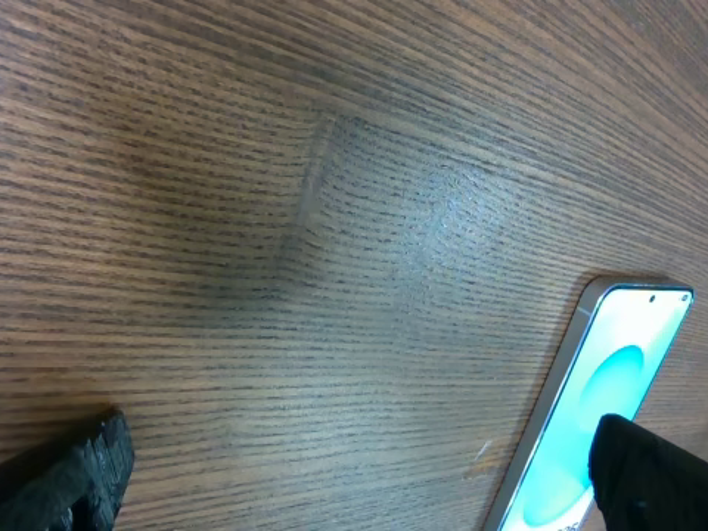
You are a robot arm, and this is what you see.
**Question:** What is the fingertip distance to the phone (centimeters)? Return JSON.
**Answer:** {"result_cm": 13.1}

